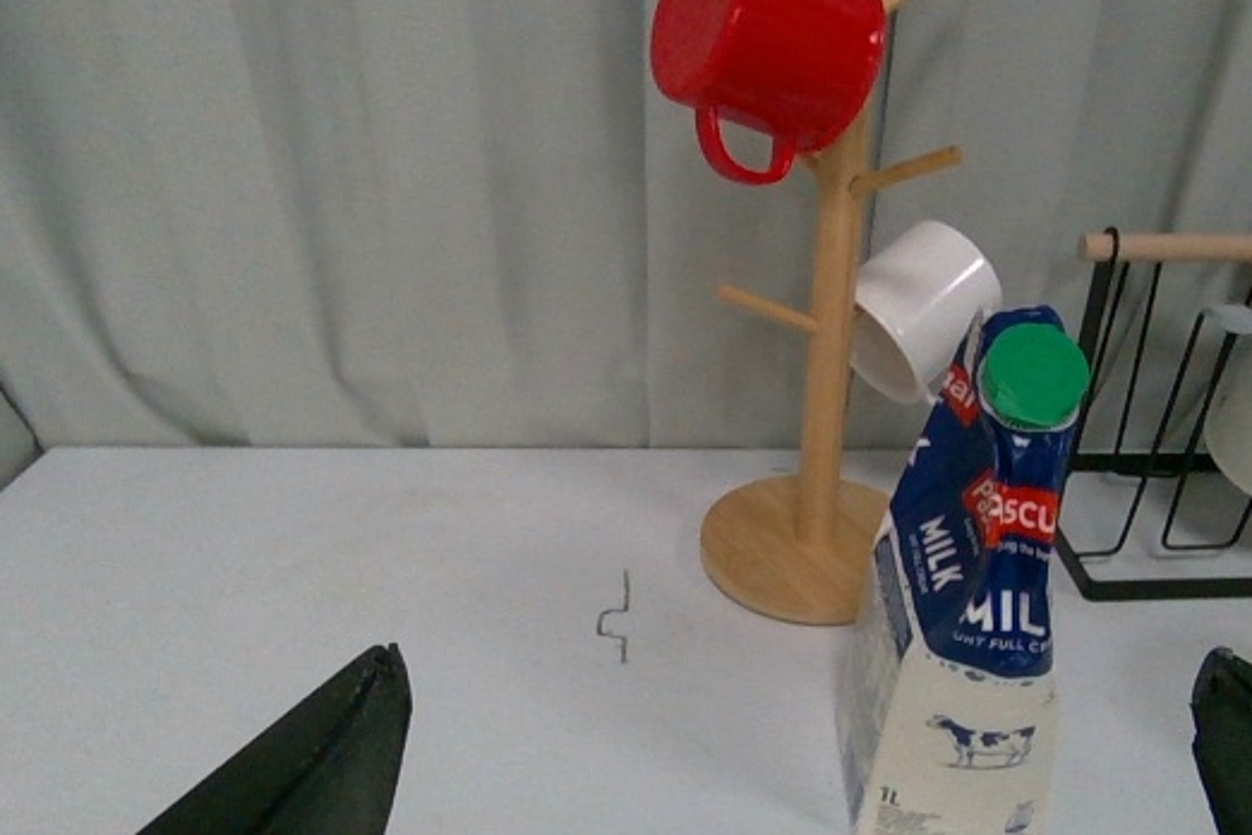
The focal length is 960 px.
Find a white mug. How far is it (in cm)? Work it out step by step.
Location: (922, 289)
Edges: (864, 380), (965, 238)
Apparent size = sqrt((965 - 864)^2 + (380 - 238)^2) = 174 px
True size ≈ 9.0 cm
Distance = focal length * true size / apparent size = 960 * 9.0 / 174 = 49.7 cm
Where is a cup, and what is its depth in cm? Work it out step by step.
Location: (768, 37)
Edges: (654, 27), (865, 98)
Apparent size = sqrt((865 - 654)^2 + (98 - 27)^2) = 223 px
True size ≈ 8.8 cm
Distance = focal length * true size / apparent size = 960 * 8.8 / 223 = 37.9 cm
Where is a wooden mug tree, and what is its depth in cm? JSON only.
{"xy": [783, 541], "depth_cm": 52.5}
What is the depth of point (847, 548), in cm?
52.2
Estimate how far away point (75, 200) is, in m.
0.517
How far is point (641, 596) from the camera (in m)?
0.507
